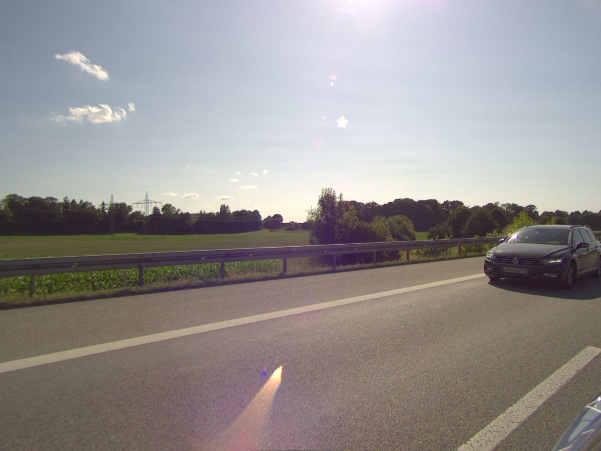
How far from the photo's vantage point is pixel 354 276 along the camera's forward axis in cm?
977

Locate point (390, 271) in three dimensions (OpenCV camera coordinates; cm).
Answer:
(259, 128, 1073)

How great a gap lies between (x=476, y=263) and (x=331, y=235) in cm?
2768

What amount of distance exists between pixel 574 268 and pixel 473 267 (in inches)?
126

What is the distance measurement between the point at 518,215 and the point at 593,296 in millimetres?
25497

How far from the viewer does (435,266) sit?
11985 mm

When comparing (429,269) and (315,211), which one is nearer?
(429,269)

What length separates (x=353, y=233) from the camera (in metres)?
43.0

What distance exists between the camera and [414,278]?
968 centimetres

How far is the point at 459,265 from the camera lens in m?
12.5

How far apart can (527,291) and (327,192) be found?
1362 inches

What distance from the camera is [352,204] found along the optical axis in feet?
153

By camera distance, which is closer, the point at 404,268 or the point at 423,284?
the point at 423,284

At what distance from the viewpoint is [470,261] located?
1377 cm

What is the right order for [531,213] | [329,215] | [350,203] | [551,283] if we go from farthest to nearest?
1. [350,203]
2. [329,215]
3. [531,213]
4. [551,283]

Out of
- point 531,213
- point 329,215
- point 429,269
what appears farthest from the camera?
point 329,215

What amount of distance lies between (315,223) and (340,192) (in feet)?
14.8

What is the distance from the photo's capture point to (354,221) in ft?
135

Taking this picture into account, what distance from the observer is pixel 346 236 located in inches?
1714

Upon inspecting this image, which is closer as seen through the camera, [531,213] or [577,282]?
[577,282]

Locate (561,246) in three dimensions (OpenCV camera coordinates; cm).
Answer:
(611, 48, 873)

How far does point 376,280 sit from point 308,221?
34.1m

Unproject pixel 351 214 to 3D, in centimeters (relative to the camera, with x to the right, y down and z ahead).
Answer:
(602, -123, 4348)
